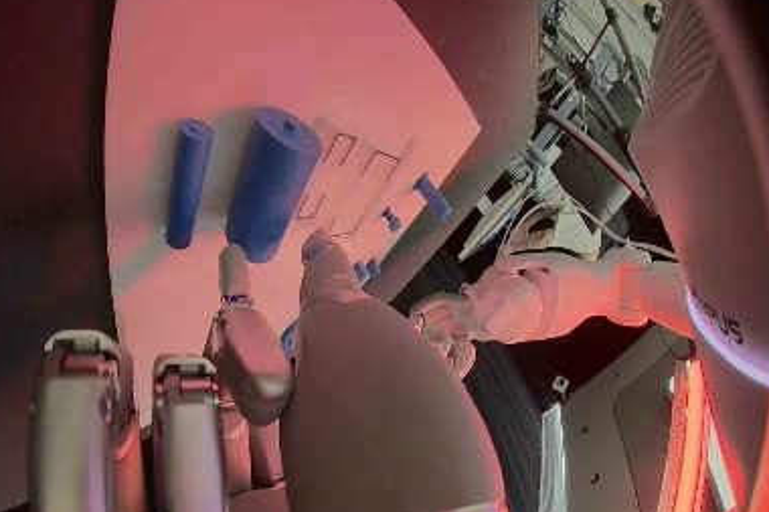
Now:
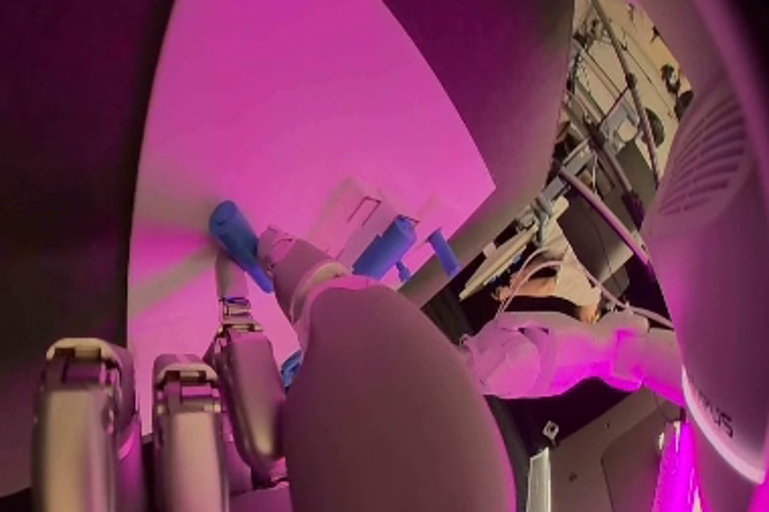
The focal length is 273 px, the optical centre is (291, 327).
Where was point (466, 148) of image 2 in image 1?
[445, 87]
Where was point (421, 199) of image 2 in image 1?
[403, 140]
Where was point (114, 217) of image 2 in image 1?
[87, 192]
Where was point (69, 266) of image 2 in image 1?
[49, 250]
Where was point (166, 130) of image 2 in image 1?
[128, 95]
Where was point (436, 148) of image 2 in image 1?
[412, 88]
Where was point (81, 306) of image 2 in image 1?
[66, 291]
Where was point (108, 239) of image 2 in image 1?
[84, 217]
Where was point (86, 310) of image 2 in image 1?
[71, 295]
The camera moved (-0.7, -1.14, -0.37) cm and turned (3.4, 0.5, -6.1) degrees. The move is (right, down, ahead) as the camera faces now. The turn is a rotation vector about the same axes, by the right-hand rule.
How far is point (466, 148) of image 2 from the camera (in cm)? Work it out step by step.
In image 1: (445, 87)
Lens distortion: too large to triangulate
Estimated depth: about 17.3 cm
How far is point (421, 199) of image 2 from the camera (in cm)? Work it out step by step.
In image 1: (403, 140)
Lens distortion: too large to triangulate
Estimated depth: about 19.9 cm
